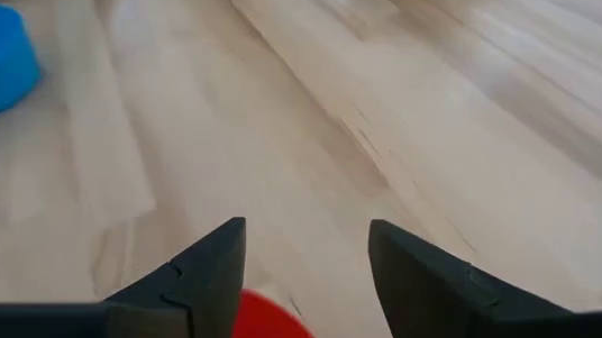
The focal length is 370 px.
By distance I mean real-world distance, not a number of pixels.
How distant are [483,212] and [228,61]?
0.777ft

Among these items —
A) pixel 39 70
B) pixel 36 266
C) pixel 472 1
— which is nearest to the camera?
pixel 36 266

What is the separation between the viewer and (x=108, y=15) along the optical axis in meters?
0.389

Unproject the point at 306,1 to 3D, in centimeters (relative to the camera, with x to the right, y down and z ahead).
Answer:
(0.5, -17.4, 38.1)

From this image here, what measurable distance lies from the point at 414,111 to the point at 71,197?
25.4 centimetres

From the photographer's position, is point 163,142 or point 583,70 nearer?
point 163,142

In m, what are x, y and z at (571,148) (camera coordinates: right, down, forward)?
(0.179, -0.014, 0.252)

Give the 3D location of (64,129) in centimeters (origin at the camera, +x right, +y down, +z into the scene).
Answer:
(-19.2, -3.2, 28.4)

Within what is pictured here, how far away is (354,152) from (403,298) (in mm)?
177

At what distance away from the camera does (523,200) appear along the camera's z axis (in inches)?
9.07

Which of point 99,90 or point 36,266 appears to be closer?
point 36,266

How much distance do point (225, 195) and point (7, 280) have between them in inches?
5.49

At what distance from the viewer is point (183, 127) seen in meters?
0.278

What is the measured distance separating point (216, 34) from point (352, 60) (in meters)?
0.137

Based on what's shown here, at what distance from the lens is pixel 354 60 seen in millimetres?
318

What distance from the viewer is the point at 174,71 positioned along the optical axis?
322mm

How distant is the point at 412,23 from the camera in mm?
347

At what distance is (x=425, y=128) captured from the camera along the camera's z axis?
0.875 ft

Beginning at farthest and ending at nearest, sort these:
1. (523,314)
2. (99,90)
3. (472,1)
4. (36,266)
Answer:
(472,1) → (99,90) → (36,266) → (523,314)

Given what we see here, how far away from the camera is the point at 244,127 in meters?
0.276

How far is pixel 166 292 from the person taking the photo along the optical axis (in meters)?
0.061

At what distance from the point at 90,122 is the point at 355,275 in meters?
0.238
